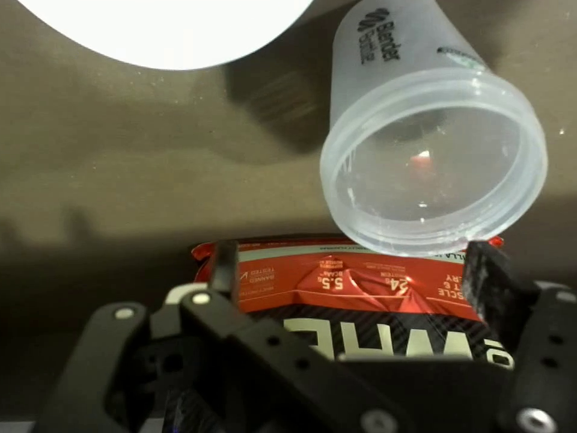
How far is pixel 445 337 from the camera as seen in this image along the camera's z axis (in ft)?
1.082

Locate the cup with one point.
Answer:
(417, 128)

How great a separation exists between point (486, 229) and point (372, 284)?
0.150m

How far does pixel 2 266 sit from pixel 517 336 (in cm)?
50.7

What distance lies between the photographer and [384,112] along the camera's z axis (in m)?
0.168

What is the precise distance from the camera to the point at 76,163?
35.7 cm

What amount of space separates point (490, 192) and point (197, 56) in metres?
0.153

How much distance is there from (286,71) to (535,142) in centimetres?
16.9

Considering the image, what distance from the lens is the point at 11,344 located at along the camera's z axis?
582 mm

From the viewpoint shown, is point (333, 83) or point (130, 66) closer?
point (333, 83)

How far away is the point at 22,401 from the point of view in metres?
0.537

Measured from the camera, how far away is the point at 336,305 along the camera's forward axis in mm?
348

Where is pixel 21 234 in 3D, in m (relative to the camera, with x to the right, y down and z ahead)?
(-0.265, 0.018, 0.428)

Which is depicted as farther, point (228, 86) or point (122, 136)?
point (122, 136)

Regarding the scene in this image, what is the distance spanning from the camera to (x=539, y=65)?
28.7 cm

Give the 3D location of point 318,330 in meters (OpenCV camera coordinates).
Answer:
(0.023, 0.086, 0.335)

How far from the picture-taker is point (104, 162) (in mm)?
355

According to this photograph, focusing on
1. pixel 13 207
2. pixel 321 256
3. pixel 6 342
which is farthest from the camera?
pixel 6 342
